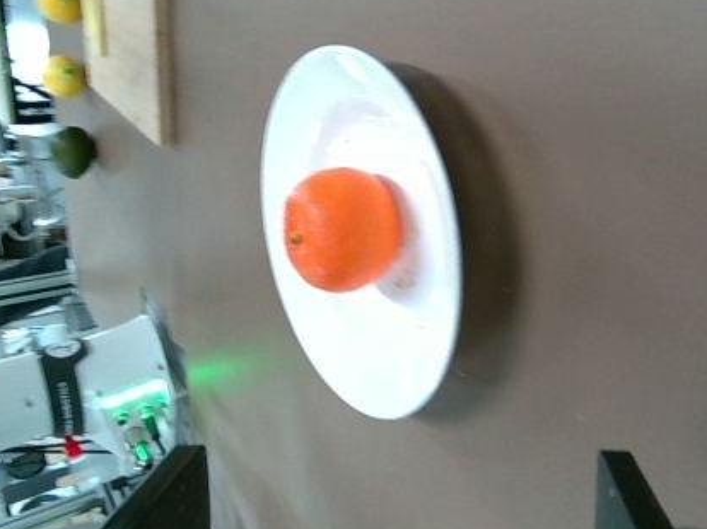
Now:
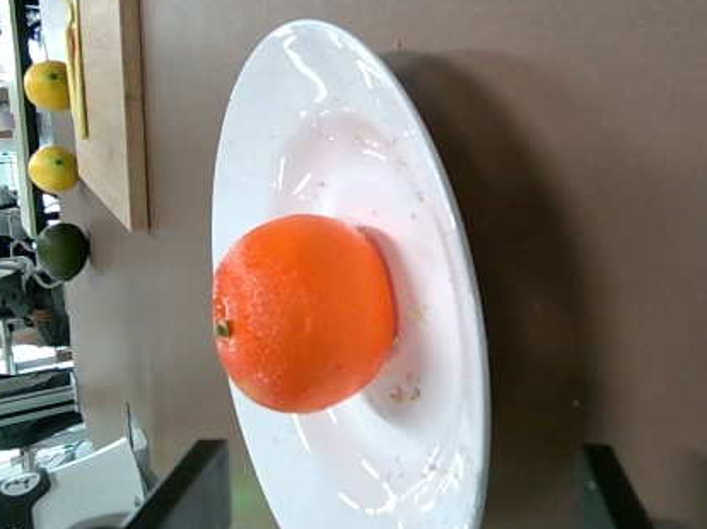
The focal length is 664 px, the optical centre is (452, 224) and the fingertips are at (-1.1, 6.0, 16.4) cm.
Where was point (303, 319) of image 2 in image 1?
[348, 237]
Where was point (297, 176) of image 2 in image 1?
[331, 135]
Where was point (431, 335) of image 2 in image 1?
[424, 248]
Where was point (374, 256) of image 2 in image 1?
[389, 197]
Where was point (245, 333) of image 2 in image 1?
[310, 243]
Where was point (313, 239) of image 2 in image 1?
[355, 187]
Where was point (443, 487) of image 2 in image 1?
[427, 339]
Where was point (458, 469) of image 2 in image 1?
[438, 328]
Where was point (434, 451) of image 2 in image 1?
[422, 317]
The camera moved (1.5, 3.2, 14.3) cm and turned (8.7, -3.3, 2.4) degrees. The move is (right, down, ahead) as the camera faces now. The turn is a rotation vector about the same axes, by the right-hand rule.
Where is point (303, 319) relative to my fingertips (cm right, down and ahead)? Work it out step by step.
Match in image 1: (348, 237)
Lens distortion: small
With the camera's turn undone = (348, 237) rotated by (-8.7, 3.3, -2.4) degrees = (388, 342)
Parallax in x = 388 − 303 = 85 px
Pixels from centre = 388 − 452 = -64 px
Depth = (focal length × move right − pixels from centre × move ahead) / parallax = (664 × 1.5 − (-64) × 14.3) / 85 = (996 − (-915.2)) / 85 = 1911.2 / 85 = 22.5 cm
Right of the camera = (x − centre x) × depth / focal length = (303 − 452) × 22.5 / 664 = -5.0 cm
Down from the camera = (y − centre y) × depth / focal length = (319 − 224) × 22.5 / 664 = 3.2 cm
Offset = (right, down, depth) − fingertips = (-5.0, 3.2, 22.5) − (-1.1, 6.0, 16.4) = (-3.9, -2.8, 6.1) cm
Between the fingers? no
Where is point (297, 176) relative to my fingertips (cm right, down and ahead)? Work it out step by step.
Match in image 1: (331, 135)
Lens distortion: small
With the camera's turn undone = (331, 135) rotated by (-8.7, 3.3, -2.4) degrees = (370, 241)
Parallax in x = 370 − 297 = 73 px
Pixels from centre = 370 − 452 = -82 px
Depth = (focal length × move right − pixels from centre × move ahead) / parallax = (664 × 1.5 − (-82) × 14.3) / 73 = (996 − (-1172.6)) / 73 = 2168.6 / 73 = 29.7 cm
Right of the camera = (x − centre x) × depth / focal length = (297 − 452) × 29.7 / 664 = -6.9 cm
Down from the camera = (y − centre y) × depth / focal length = (176 − 224) × 29.7 / 664 = -2.1 cm
Offset = (right, down, depth) − fingertips = (-6.9, -2.1, 29.7) − (-1.1, 6.0, 16.4) = (-5.8, -8.1, 13.3) cm
Between the fingers? no
